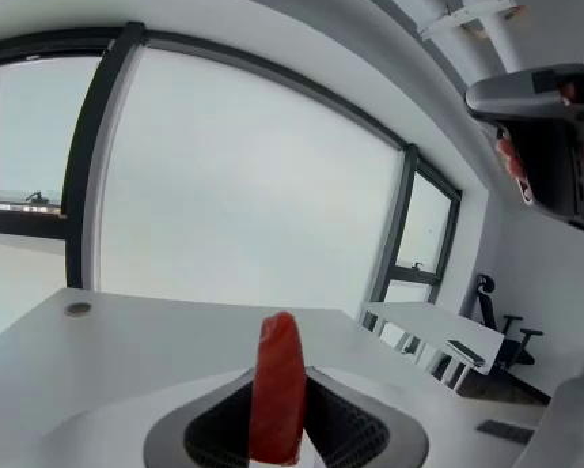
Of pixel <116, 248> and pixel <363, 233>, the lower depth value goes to pixel <116, 248>.
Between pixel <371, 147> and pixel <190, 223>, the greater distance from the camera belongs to pixel <371, 147>.
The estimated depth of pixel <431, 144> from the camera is 116 cm.
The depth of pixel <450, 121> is 103 cm.
